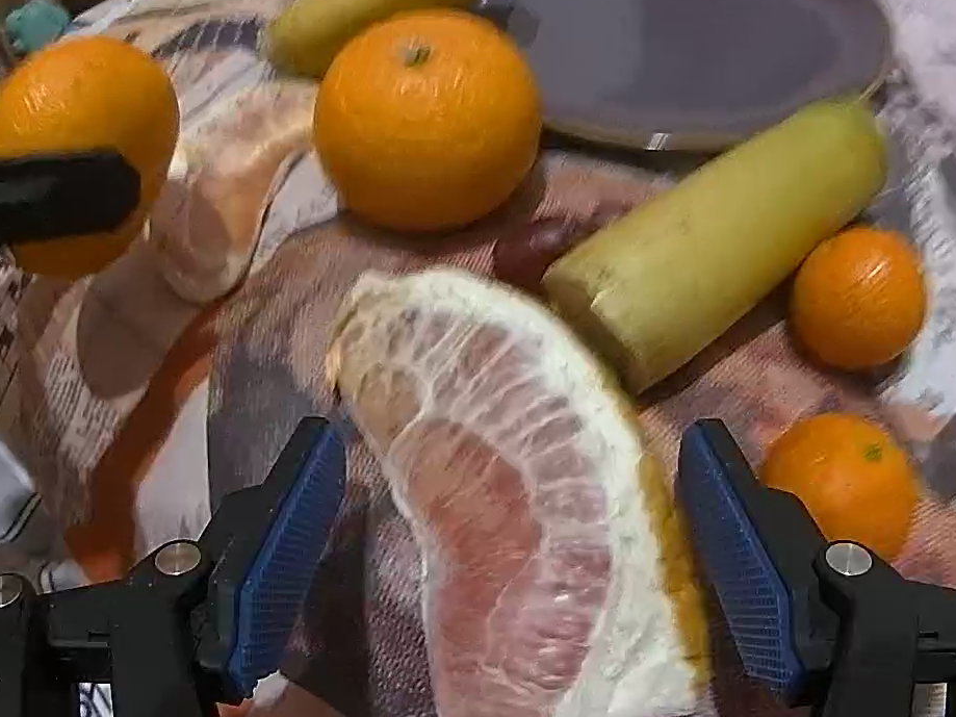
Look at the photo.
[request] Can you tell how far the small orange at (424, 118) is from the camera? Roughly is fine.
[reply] 6 inches
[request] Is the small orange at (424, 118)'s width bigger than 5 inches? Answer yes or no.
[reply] no
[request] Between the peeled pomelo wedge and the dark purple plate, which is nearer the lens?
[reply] the peeled pomelo wedge
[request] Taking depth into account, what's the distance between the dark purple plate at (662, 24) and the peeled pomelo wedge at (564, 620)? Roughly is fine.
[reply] 9 inches
